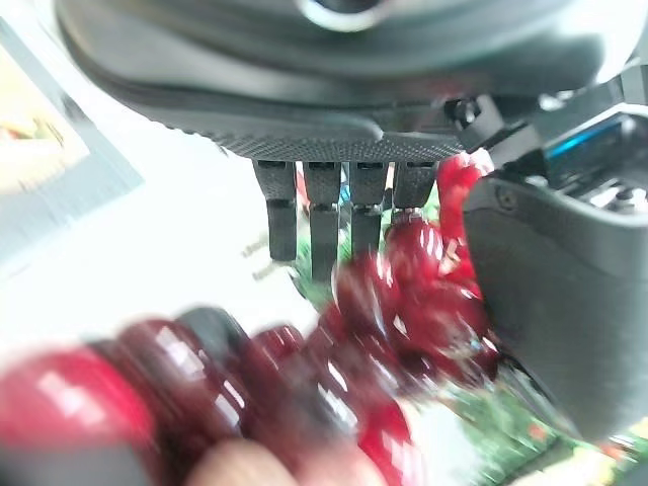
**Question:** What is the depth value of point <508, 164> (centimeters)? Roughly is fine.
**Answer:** 6 cm.

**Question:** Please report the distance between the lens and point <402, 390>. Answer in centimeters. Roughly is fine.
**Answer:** 7 cm.

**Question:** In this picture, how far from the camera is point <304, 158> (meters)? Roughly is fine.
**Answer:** 0.09 m.

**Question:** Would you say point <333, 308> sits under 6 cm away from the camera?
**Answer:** No.

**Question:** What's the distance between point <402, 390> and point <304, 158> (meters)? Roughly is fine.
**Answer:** 0.06 m.

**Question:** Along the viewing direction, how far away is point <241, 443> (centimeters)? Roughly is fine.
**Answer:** 7 cm.

